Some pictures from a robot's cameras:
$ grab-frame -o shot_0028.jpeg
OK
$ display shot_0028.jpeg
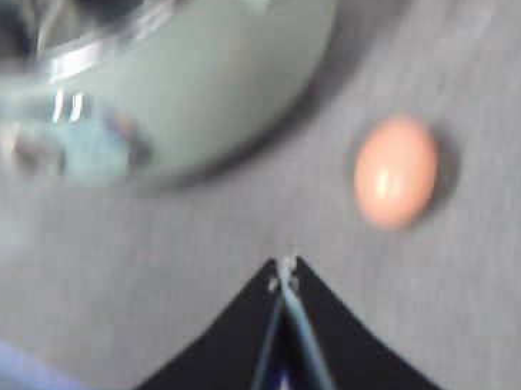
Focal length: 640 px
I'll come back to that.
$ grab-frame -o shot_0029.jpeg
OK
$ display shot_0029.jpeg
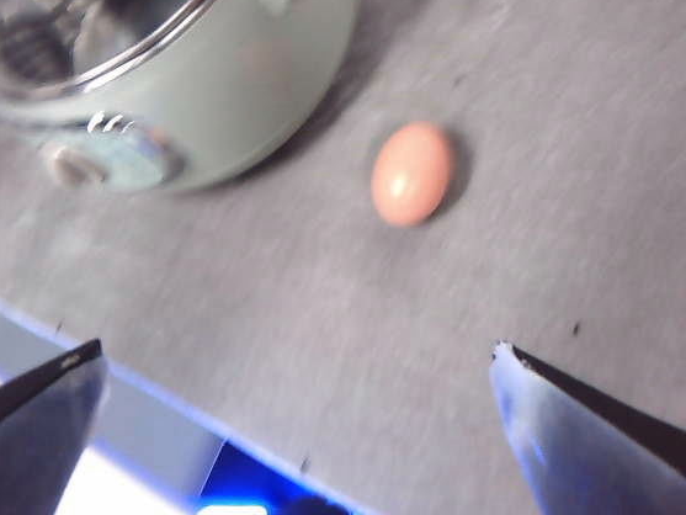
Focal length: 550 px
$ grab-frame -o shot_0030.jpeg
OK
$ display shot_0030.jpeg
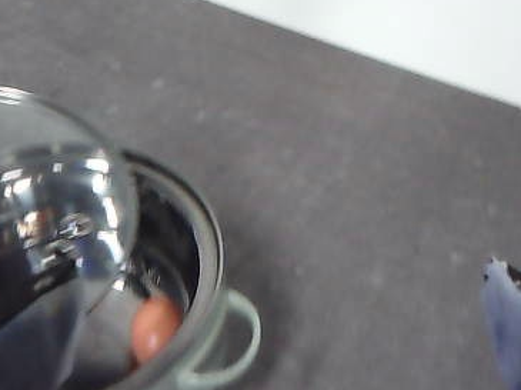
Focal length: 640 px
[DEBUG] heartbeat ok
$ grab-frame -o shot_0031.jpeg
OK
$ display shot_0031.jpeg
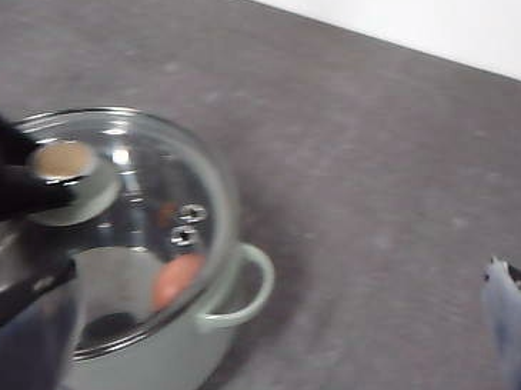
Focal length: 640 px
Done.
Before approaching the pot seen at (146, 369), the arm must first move 9.3 centimeters left and 22.3 centimeters down.
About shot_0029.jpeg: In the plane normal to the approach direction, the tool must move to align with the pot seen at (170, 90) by 6.7 centimeters left and 4.4 centimeters up.
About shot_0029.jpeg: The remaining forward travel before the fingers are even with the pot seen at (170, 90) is 18.3 centimeters.
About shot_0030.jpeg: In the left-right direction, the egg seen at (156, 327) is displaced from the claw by 9.2 centimeters left.
